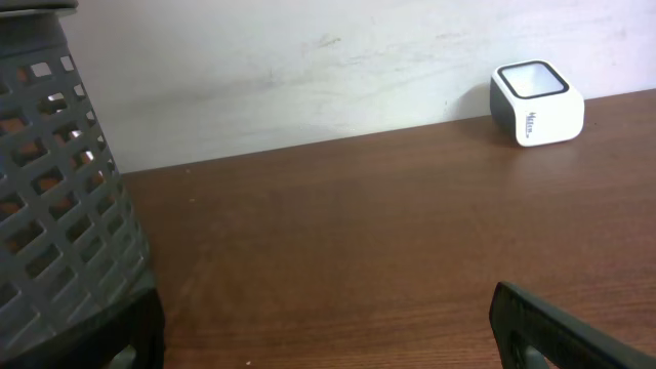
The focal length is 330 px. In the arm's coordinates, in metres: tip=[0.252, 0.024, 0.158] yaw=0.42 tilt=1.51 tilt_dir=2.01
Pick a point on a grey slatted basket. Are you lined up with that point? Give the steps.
Grey slatted basket: at (51, 185)
Spot straight below the gripper: below the picture
Error right in the picture ~ -0.221 m
Error up in the picture ~ 0.156 m
Picture right, in the arm's axes = (cos(yaw), sin(yaw)) = (cos(0.42), sin(0.42)) = (0.913, 0.408)
Picture up, in the arm's axes = (-sin(yaw), cos(yaw)) = (-0.408, 0.913)
Move = error right * picture right + error up * picture up = -0.221 * (0.913, 0.408) + 0.156 * (-0.408, 0.913) = (-0.265, 0.052) m
New position = tip + move = (0.252, 0.024) + (-0.265, 0.052) = (-0.013, 0.076) m
Length of the move = sqrt((-0.265)**2 + 0.052**2) = 0.270 m
Lined up (within 0.02 m)? 0.270 >= 0.02, so no
